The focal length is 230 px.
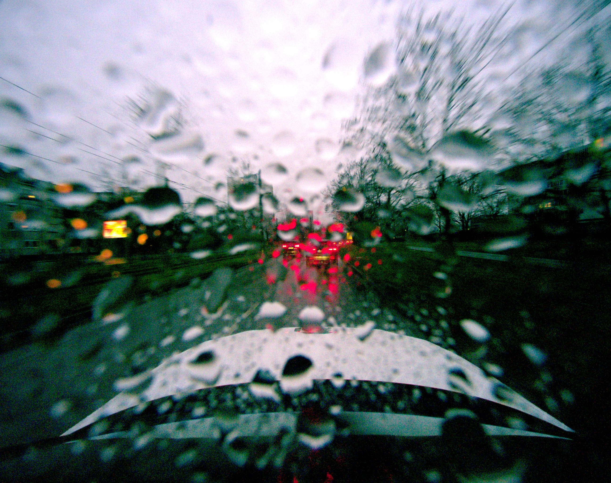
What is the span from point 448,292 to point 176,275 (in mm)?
9487

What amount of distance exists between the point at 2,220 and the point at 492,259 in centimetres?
6151

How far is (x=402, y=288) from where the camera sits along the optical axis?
6.20m

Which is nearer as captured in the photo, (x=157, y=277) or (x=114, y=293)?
(x=114, y=293)

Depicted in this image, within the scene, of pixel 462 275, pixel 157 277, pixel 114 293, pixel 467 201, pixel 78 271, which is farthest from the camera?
pixel 467 201

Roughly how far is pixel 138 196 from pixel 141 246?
28.8 m

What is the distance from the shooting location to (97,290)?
712cm

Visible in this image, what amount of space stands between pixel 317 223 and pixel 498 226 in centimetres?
3743

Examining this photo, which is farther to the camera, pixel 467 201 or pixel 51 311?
pixel 467 201

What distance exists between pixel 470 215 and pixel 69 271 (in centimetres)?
6817

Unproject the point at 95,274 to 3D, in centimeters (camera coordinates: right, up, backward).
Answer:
(-1117, -175, -1191)

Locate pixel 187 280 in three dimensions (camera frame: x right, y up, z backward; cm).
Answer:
(-453, -146, -847)

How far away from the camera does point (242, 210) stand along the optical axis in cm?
1814

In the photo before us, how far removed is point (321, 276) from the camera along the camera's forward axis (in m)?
12.3

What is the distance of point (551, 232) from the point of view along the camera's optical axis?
95.9ft

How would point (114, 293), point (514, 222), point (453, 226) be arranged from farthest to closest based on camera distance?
point (514, 222), point (453, 226), point (114, 293)

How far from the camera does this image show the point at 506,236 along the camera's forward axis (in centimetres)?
3476

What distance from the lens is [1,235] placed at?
34979 mm

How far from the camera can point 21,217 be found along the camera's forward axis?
1480 inches

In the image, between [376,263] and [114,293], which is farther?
[376,263]

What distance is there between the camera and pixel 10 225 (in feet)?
119

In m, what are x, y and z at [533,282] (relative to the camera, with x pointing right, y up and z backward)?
(5.90, -1.10, -6.04)

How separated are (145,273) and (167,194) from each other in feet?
15.0
